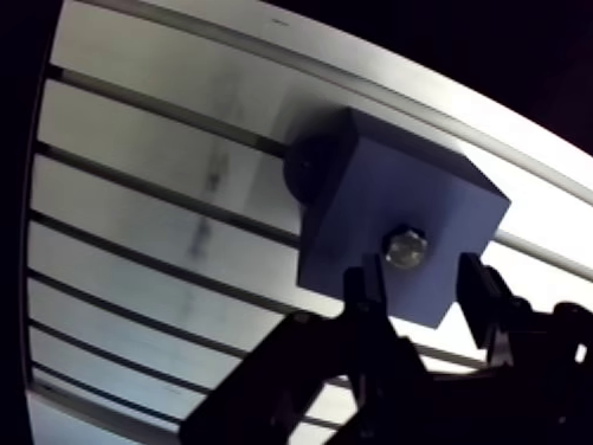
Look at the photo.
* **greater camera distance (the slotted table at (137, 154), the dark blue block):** the slotted table
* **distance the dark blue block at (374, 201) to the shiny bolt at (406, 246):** 1 in
